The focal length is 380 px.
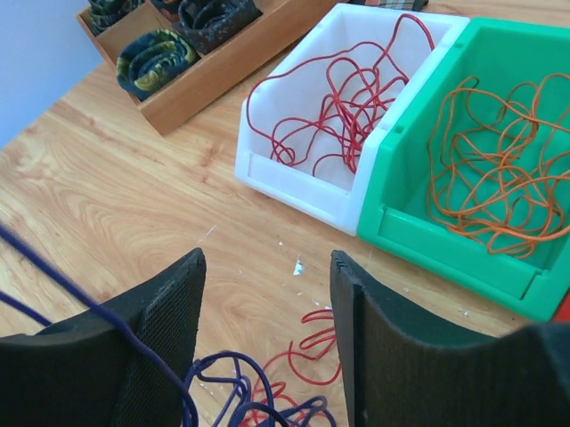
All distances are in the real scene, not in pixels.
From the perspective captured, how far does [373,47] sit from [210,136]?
189mm

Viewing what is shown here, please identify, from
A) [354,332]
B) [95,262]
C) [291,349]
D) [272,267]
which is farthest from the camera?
[95,262]

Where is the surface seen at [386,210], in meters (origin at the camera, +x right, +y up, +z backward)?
(0.067, 0.002, -0.251)

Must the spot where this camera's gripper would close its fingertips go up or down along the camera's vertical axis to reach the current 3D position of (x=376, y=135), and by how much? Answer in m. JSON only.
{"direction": "up", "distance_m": 0.069}

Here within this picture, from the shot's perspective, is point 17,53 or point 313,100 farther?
point 17,53

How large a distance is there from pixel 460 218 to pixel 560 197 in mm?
68

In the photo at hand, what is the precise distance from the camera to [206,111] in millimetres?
441

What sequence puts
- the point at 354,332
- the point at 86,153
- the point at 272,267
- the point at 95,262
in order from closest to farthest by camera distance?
the point at 354,332 < the point at 272,267 < the point at 95,262 < the point at 86,153

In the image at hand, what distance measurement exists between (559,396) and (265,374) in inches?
9.79

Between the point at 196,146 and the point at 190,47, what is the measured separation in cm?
10.7

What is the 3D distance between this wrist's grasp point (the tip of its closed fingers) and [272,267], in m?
0.16

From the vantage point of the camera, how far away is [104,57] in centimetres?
46.5

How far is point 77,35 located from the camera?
58.5 centimetres

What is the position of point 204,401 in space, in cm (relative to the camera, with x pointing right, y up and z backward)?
(-5.5, -12.9, -26.2)

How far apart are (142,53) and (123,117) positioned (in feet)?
0.29

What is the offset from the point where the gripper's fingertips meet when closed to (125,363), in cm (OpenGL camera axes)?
(-2.5, -1.1, 7.5)

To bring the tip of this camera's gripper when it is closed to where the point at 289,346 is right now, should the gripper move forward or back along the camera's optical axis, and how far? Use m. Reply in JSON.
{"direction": "forward", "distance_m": 0.118}

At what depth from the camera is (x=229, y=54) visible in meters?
0.41

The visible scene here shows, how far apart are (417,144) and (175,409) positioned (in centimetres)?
22.0

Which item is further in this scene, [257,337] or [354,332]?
[257,337]

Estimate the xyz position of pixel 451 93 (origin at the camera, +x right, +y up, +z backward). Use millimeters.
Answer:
(117, 84, -267)

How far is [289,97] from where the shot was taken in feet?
1.05

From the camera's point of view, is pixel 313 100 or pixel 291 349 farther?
pixel 313 100

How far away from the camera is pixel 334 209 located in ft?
0.90

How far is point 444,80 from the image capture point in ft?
0.84

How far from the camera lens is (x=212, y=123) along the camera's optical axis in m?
0.43

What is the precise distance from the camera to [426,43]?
30.0cm
